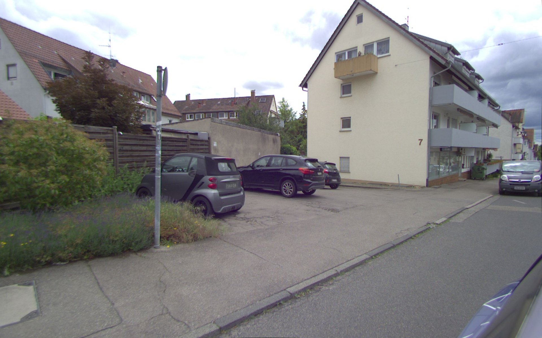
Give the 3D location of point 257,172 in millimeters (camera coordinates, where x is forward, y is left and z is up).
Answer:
(11564, 425, -267)

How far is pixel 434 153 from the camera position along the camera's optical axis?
19699 mm

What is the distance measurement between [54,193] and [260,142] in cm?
1637

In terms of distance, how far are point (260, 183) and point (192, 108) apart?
42385 millimetres

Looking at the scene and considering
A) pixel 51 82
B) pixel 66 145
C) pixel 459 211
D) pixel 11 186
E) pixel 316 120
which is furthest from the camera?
pixel 316 120

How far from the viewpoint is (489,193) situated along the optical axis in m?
14.8

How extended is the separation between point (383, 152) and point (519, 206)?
11.4 meters

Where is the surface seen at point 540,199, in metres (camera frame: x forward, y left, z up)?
(12.67, -12.33, -1.48)

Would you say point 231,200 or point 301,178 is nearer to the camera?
point 231,200

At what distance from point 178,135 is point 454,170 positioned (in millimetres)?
23377

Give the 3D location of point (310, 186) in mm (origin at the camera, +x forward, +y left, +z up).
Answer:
(10396, -1582, -748)

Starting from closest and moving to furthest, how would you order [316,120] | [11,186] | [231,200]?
[11,186] < [231,200] < [316,120]

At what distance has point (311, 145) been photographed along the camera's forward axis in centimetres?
2558

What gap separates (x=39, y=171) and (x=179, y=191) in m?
2.84

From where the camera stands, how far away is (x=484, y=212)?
9326mm

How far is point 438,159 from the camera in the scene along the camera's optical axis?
21125mm

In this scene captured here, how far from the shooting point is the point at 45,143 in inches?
174

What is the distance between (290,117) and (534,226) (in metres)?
57.3

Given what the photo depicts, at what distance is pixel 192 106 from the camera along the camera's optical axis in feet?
169

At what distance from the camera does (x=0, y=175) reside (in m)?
4.13

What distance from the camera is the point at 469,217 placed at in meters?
8.36

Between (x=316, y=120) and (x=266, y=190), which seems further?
(x=316, y=120)

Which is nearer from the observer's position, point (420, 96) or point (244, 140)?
point (244, 140)
